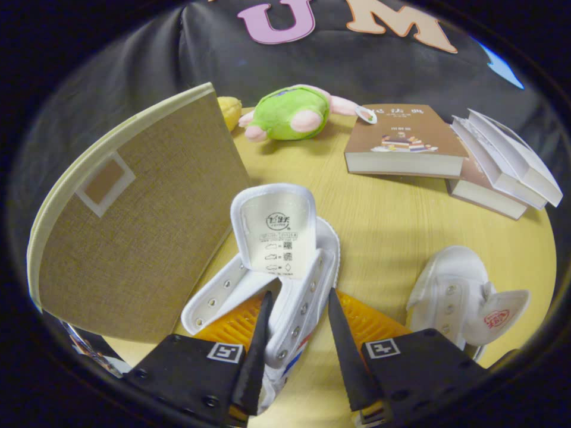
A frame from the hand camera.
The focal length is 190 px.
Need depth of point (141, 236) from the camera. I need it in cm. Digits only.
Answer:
11.9
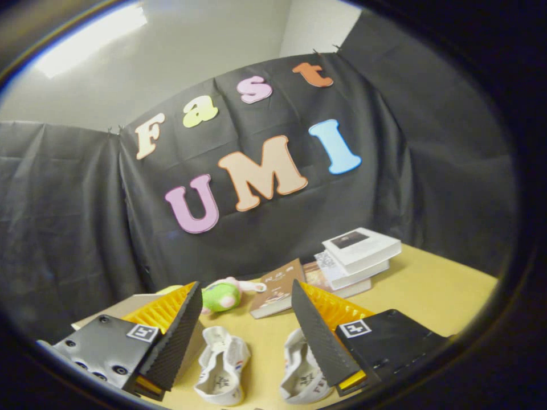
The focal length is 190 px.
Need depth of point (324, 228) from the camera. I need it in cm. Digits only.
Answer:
87.1
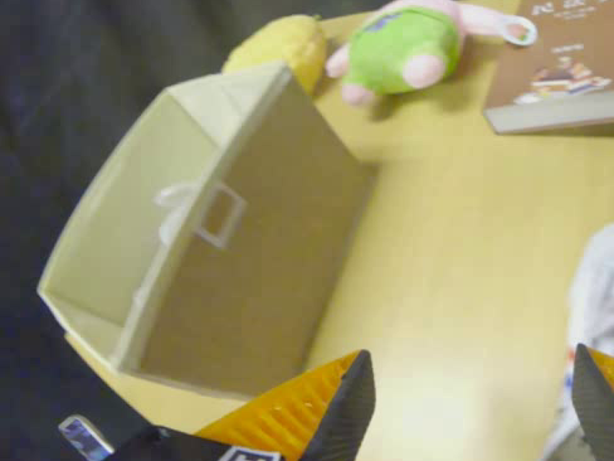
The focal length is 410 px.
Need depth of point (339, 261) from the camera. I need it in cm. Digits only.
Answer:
38.3
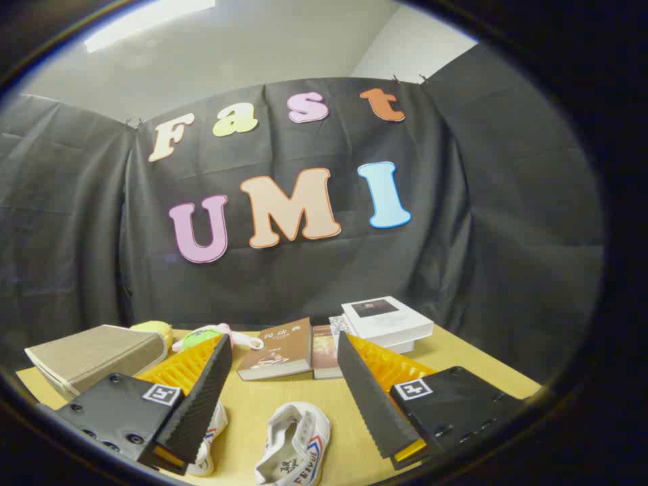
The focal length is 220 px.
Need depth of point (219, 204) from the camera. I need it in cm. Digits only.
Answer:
87.7
